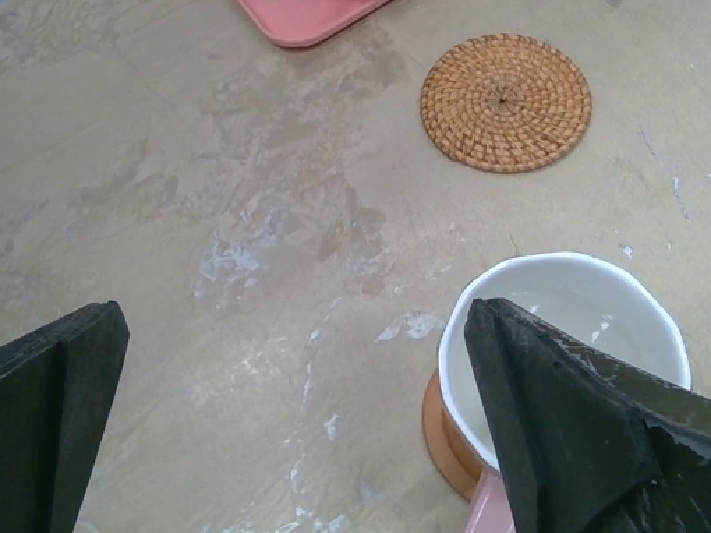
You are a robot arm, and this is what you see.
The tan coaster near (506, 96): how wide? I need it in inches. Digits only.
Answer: 4.2
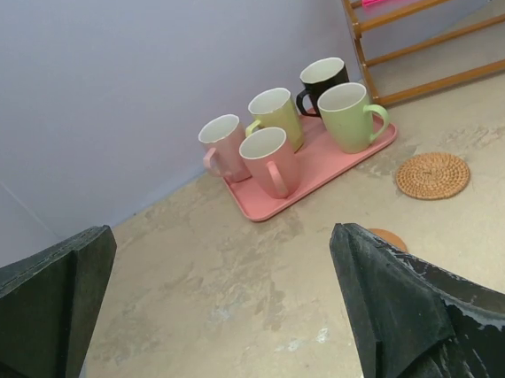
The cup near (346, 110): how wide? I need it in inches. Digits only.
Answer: 3.2
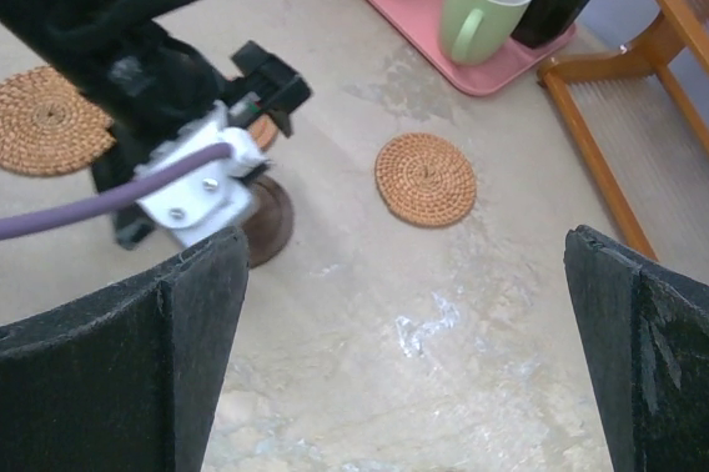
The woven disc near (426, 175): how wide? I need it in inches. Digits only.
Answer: 3.8
